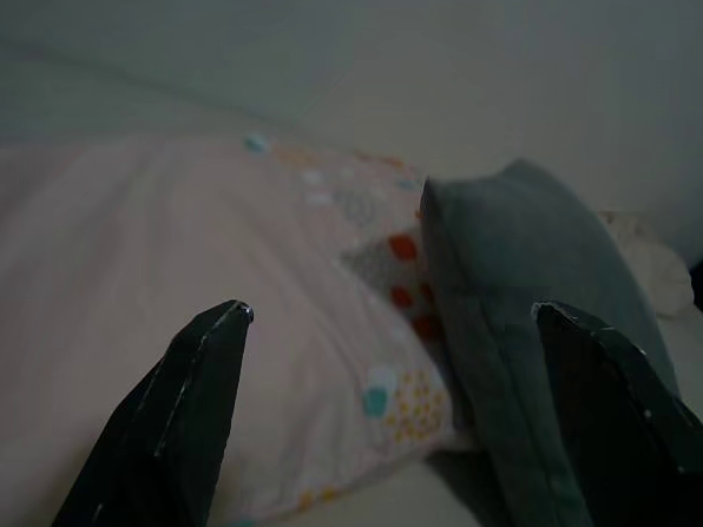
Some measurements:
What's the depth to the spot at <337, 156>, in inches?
22.2 inches
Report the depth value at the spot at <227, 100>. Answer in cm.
88.3 centimeters
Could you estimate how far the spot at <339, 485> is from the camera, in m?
0.321 meters
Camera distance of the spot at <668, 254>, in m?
1.011 meters
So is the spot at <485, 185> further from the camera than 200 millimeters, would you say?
yes
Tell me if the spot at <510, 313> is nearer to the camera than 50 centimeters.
yes
